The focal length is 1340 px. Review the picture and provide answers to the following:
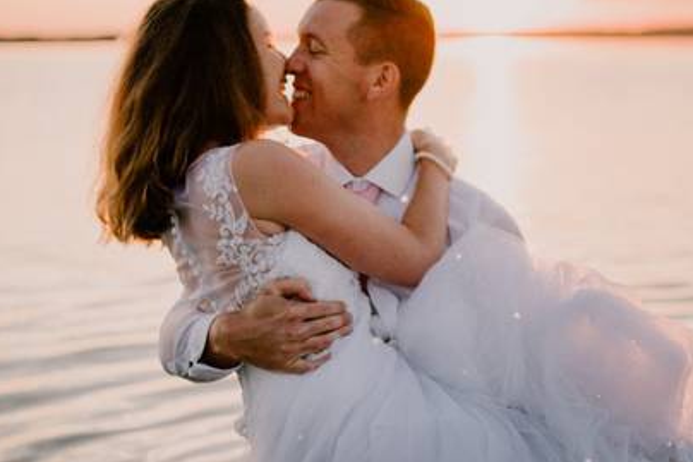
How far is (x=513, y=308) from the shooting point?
4.69m

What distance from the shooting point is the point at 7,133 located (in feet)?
131

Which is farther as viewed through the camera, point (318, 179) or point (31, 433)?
point (31, 433)

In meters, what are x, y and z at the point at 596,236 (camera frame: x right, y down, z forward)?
(3.28, 0.06, 17.50)

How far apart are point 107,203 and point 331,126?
90cm

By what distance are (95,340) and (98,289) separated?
8.51 ft

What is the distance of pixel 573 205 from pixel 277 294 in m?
16.9

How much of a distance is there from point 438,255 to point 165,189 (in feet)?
3.29

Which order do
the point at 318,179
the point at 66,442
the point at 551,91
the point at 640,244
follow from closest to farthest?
the point at 318,179
the point at 66,442
the point at 640,244
the point at 551,91

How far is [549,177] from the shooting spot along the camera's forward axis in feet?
85.2

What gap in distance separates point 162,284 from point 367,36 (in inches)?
385

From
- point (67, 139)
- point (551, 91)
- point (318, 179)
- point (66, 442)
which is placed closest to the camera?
point (318, 179)

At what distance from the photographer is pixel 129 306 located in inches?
527

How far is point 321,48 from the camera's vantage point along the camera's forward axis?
5.18 metres

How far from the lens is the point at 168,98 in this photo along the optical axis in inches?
192

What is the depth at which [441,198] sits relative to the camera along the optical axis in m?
4.90

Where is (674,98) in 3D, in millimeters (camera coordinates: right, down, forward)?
(15064, -6129, 60766)

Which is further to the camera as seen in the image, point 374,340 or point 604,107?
point 604,107

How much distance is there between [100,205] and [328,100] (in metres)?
0.93

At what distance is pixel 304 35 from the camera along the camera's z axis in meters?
5.23

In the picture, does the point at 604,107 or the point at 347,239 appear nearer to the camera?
the point at 347,239

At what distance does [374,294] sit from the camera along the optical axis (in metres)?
5.04

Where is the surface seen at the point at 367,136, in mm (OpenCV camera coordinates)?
(87, -364, 5254)
